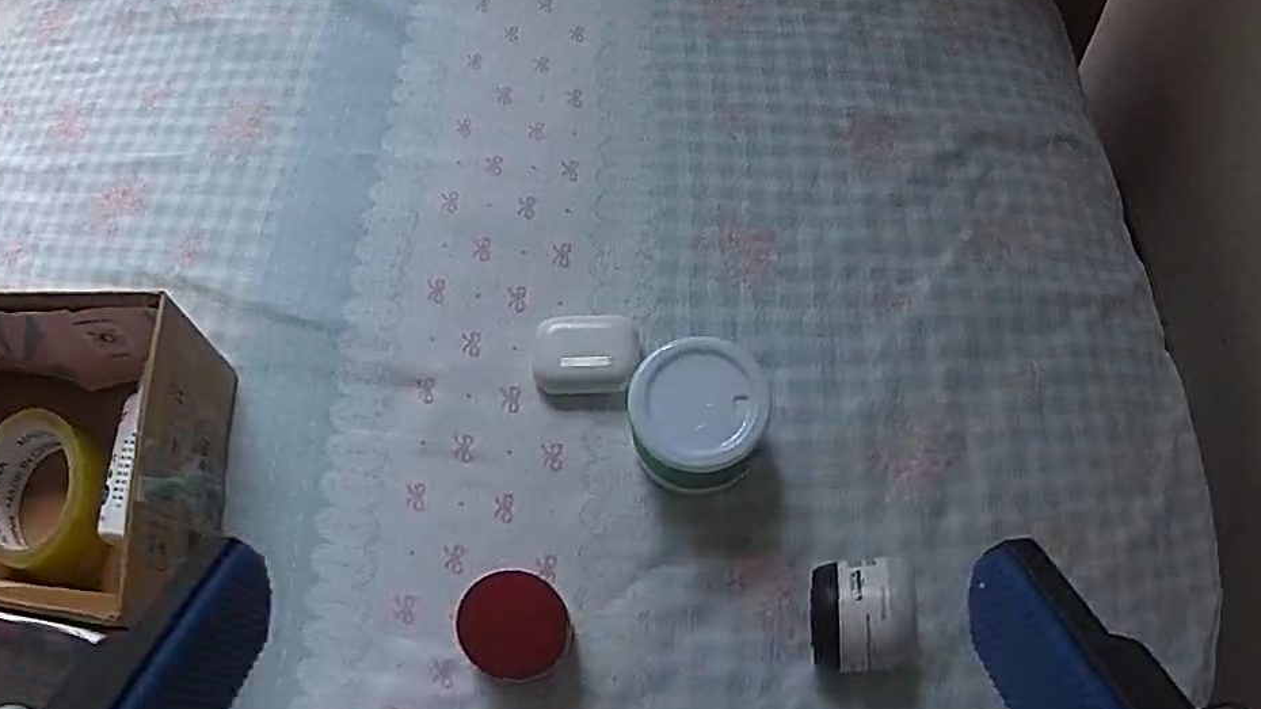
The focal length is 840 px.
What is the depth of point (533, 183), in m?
0.514
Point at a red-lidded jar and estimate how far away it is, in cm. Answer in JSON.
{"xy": [515, 626], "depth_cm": 36.3}
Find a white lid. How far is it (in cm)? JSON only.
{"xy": [698, 414], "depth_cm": 39.5}
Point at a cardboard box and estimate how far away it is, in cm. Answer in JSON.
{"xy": [193, 414], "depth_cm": 39.5}
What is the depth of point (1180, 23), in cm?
61.0
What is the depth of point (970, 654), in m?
0.377
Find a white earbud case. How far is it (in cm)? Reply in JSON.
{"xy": [578, 355], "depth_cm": 44.7}
